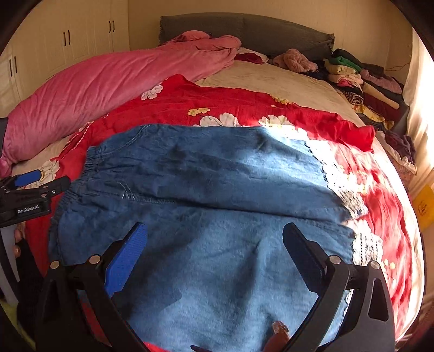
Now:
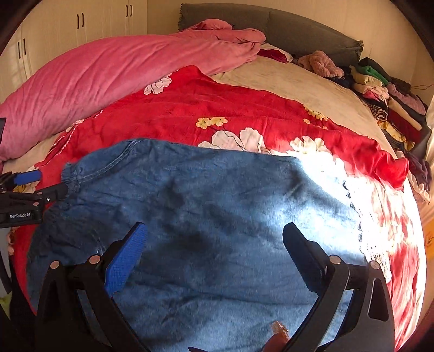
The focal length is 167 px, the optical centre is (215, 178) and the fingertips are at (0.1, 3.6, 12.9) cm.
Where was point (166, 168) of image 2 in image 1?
[172, 137]
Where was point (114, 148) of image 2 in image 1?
[129, 132]
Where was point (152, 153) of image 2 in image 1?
[159, 132]
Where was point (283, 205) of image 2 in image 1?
[253, 154]
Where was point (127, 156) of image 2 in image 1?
[141, 136]
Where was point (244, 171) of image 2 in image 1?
[223, 137]
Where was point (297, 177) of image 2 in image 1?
[262, 137]
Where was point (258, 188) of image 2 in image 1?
[235, 146]
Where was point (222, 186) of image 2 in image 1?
[210, 146]
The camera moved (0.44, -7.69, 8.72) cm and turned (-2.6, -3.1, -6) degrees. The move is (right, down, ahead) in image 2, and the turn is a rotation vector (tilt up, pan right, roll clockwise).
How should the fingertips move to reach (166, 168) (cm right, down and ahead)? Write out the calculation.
Match in image 1: (172, 137)
Lens distortion: small
Without the rotation = (172, 137) rotated by (2.6, 3.1, 6) degrees = (186, 126)
Parallax in y = 126 - 168 = -42 px
Pixels from centre = 126 - 178 = -52 px
Depth = (focal length * move down - pixels from centre * move ahead) / parallax = (167 * (-7.69) - (-52) * 8.72) / (-42) = (-1284.23 - (-453.44)) / (-42) = -830.79 / (-42) = 19.8 cm
Right of the camera = (x - centre x) * depth / focal length = (166 - 215) * 19.8 / 167 = -5.8 cm
Down from the camera = (y - centre y) * depth / focal length = (168 - 178) * 19.8 / 167 = -1.2 cm
From the fingertips = (right, down, depth) - fingertips = (-5.8, -1.2, 19.8) - (0.1, 3.6, 12.9) = (-5.9, -4.8, 6.9) cm
Is that point where the fingertips would close? no
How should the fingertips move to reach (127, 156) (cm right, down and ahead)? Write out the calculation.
Match in image 1: (141, 136)
Lens distortion: too large to triangulate
Depth ~ 19.5 cm
Right of the camera ~ -11.4 cm
Down from the camera ~ -2.8 cm
From the fingertips = (right, down, depth) - fingertips = (-11.4, -2.8, 19.5) - (0.1, 3.6, 12.9) = (-11.5, -6.4, 6.6) cm
Is that point where the fingertips would close? no
